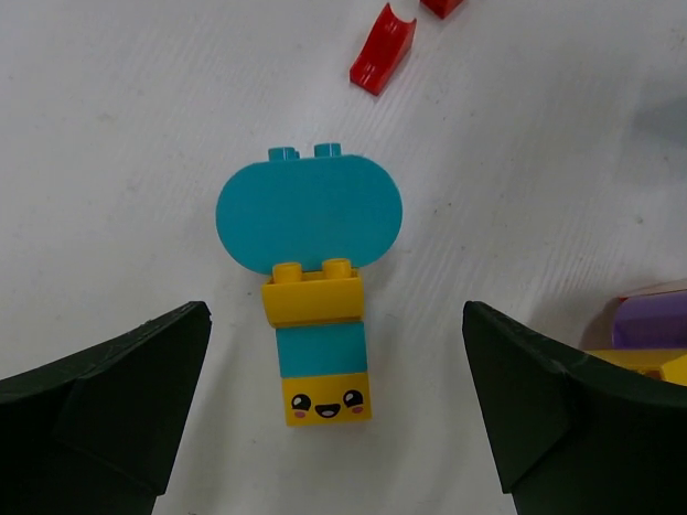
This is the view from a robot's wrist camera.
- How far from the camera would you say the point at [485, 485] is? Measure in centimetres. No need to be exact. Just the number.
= 18
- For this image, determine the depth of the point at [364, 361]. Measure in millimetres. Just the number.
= 151
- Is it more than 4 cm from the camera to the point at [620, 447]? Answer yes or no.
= Yes
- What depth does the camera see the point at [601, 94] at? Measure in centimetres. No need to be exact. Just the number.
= 20
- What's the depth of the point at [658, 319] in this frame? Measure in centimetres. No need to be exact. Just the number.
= 15
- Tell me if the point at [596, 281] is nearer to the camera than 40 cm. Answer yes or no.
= Yes
